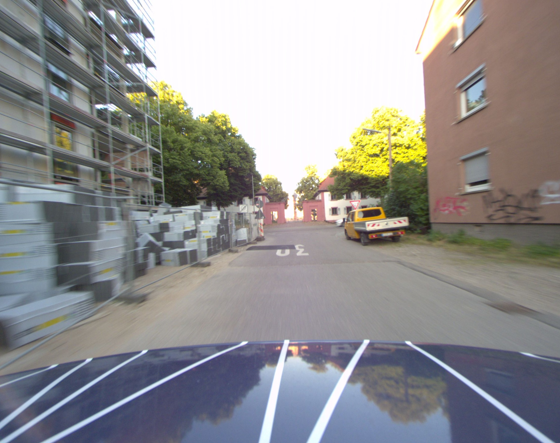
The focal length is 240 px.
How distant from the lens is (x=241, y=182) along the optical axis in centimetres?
3809

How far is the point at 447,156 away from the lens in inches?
375

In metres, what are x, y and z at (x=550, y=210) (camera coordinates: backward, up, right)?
(-5.81, 0.29, 6.88)

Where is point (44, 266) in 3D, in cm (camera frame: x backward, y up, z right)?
(-436, -80, -421)

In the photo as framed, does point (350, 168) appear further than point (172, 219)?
Yes

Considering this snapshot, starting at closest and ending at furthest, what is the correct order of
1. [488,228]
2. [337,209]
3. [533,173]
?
[533,173]
[488,228]
[337,209]

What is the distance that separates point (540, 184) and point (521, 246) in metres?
1.82

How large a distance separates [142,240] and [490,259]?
470 inches

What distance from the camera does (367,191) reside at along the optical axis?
35316 mm

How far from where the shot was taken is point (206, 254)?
9964mm

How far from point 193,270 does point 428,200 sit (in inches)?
433

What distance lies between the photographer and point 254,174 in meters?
37.0

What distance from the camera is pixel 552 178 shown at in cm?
573

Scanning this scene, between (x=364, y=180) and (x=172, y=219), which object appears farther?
(x=364, y=180)

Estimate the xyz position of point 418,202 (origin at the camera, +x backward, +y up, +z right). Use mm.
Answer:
(-11582, 924, 6940)

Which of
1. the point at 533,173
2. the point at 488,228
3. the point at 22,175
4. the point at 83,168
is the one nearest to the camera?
the point at 533,173

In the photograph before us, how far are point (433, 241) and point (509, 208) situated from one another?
11.4 feet

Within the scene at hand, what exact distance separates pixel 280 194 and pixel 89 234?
59.3m

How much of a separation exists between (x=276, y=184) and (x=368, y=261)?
57306 millimetres

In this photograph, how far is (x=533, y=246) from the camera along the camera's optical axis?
631 cm

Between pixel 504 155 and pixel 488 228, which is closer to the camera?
pixel 504 155

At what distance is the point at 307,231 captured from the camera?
26.8m

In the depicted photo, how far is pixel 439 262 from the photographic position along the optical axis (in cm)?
763
